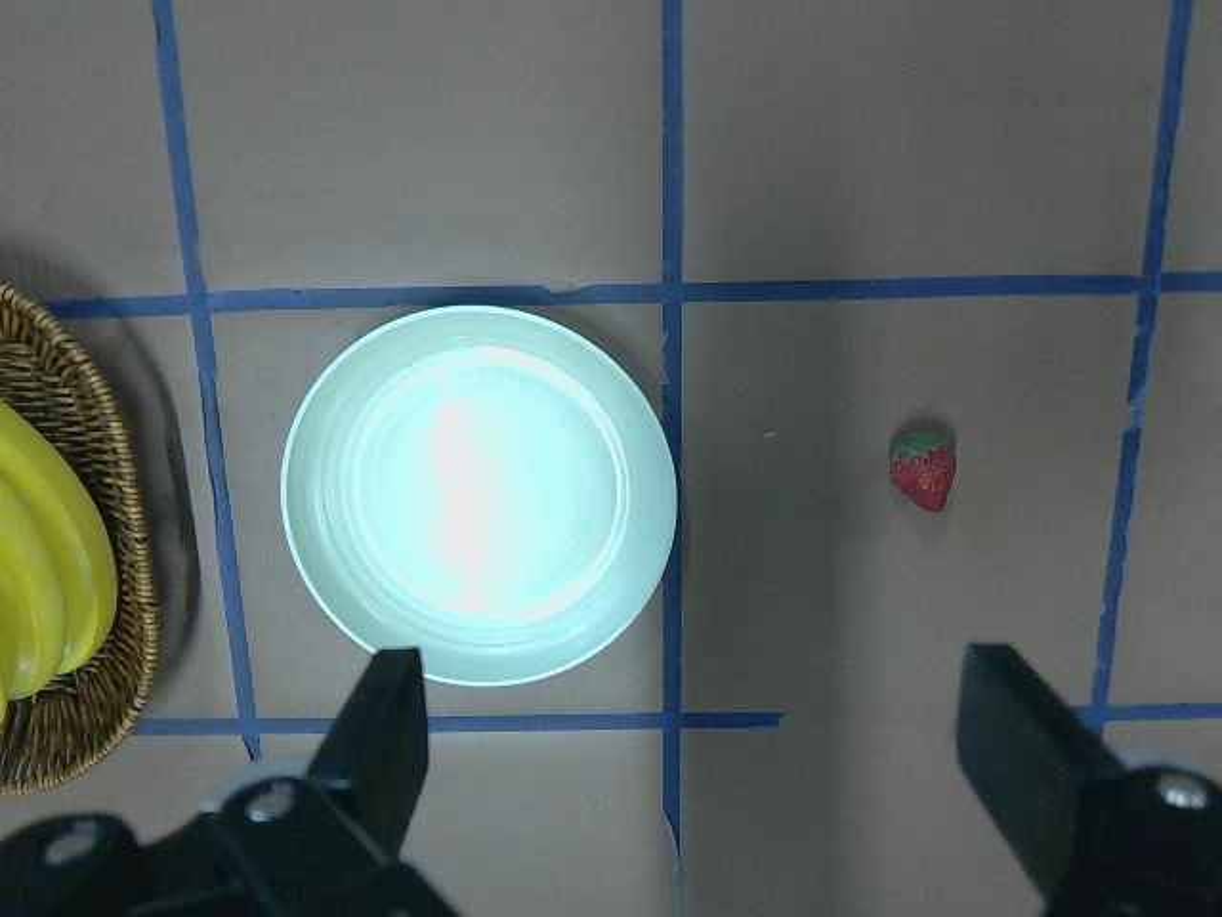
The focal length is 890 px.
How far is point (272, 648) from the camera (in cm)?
49.4
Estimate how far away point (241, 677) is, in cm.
49.8
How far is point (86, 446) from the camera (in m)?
0.45
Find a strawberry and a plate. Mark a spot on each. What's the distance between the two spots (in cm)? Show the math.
Strawberry: at (923, 457), depth ~ 43.9 cm
Plate: at (478, 472), depth ~ 46.3 cm
Difference in the image plane ~ 22.3 cm
Depth difference = 46.3 - 43.9 = 2.4 cm
Total distance = sqrt(difference in the image plane**2 + depth difference**2) = sqrt(22.3**2 + 2.4**2) = 22.4 cm
